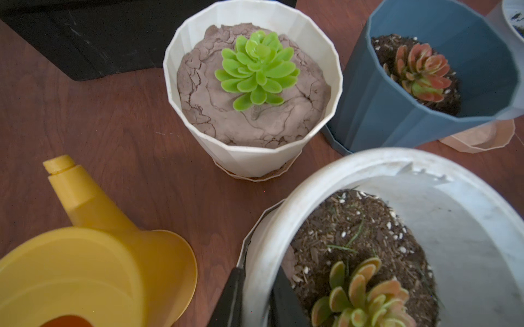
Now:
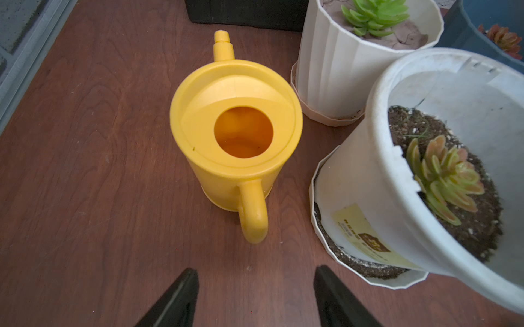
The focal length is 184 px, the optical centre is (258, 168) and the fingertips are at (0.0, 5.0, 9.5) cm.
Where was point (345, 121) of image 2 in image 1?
[273, 176]
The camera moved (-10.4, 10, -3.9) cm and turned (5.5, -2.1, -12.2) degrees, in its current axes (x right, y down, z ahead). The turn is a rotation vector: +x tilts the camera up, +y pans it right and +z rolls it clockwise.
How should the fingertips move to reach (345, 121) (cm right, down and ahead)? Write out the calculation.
Same point in image 1: (273, 176)
Lens distortion: small
Without the rotation = (273, 176) rotated by (-5.5, 2.1, 12.2) degrees = (276, 198)
Parallax in y = 198 − 121 = 77 px
Pixels from centre = 198 − 168 = 30 px
Depth = (focal length × move down − pixels from centre × move ahead) / parallax = (184 × 10 − 30 × (-3.9)) / 77 = (1840 − (-117)) / 77 = 1957 / 77 = 25.4 cm
Right of the camera ≈ 12.1 cm
Down from the camera ≈ -6.2 cm
Offset = (right, down, depth) − fingertips = (12.1, -6.2, 25.4) − (0.0, 5.0, 9.5) = (12.1, -11.2, 15.9) cm
Between the fingers? no
